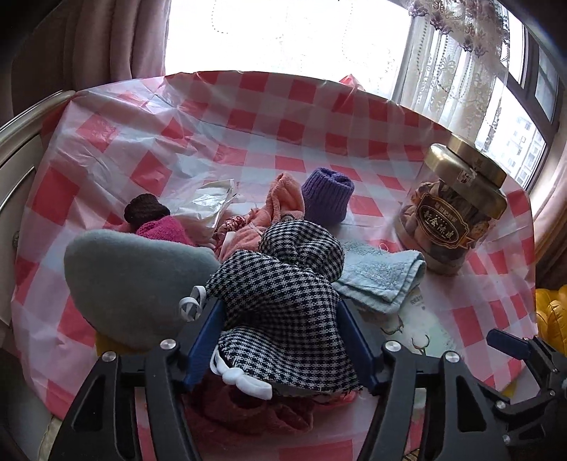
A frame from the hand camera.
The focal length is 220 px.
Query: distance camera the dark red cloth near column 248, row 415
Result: Approx. 82 mm
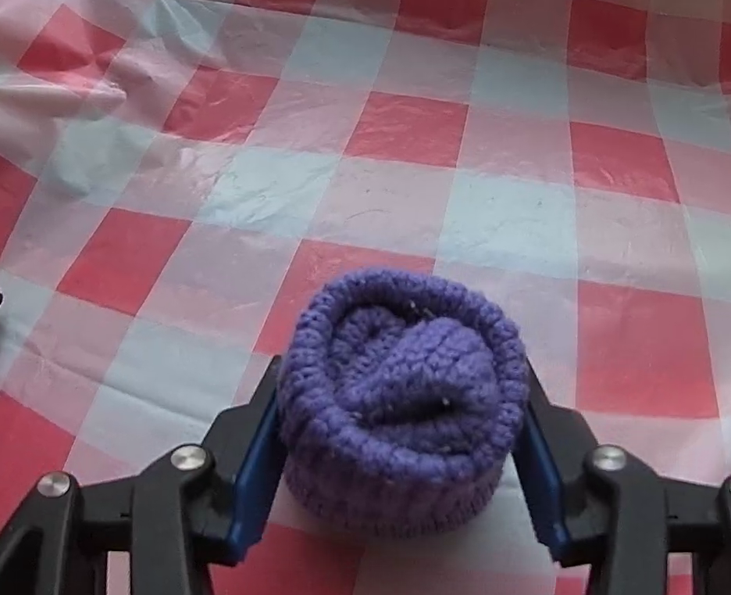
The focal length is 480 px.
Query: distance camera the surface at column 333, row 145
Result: Approx. 231 mm
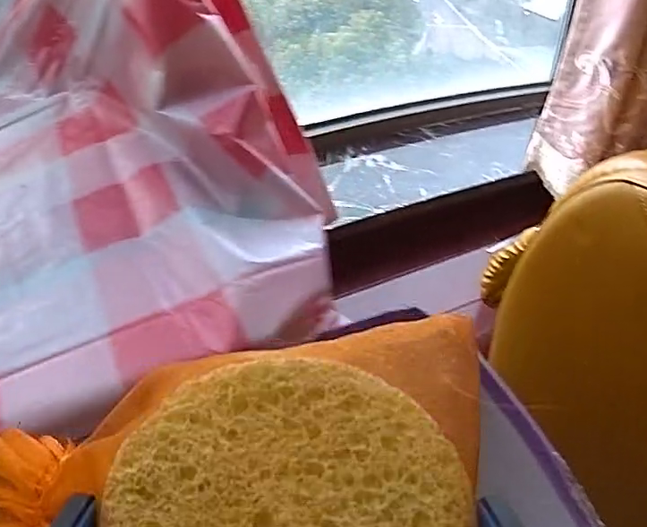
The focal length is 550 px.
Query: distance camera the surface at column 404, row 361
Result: Approx. 129 mm
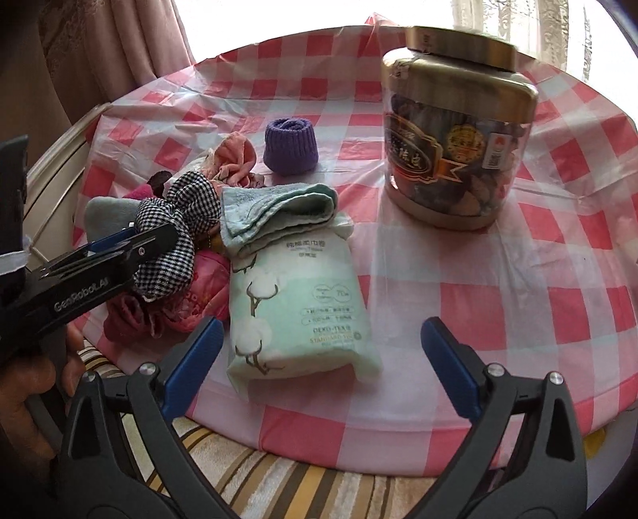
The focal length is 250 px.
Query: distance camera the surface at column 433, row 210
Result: Approx. 195 mm
